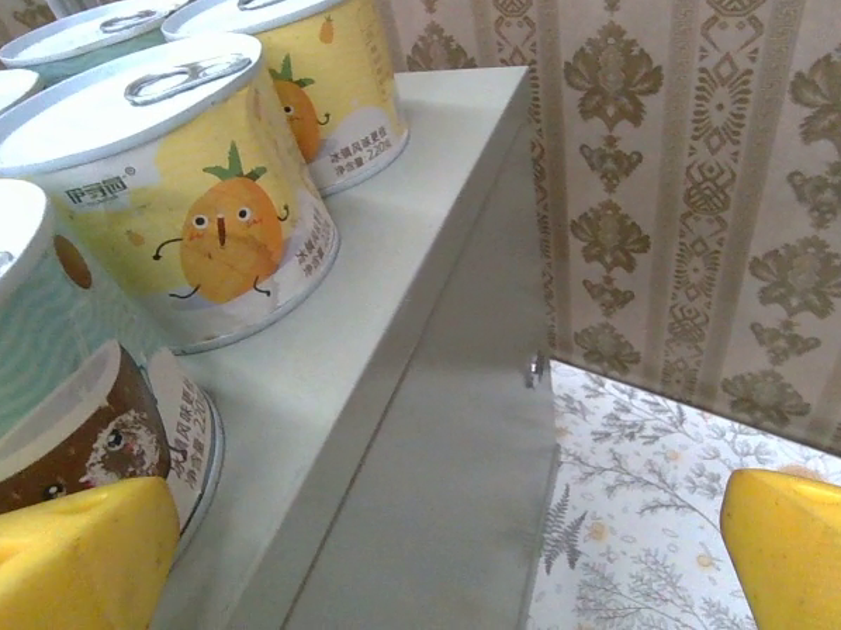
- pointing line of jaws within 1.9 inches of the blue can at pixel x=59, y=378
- no
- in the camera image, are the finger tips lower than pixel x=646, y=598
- No.
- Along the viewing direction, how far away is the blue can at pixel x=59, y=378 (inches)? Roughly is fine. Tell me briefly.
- Measured from the camera, the blue can at pixel x=59, y=378 is 3 inches away.
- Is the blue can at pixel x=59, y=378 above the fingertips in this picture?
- Yes.
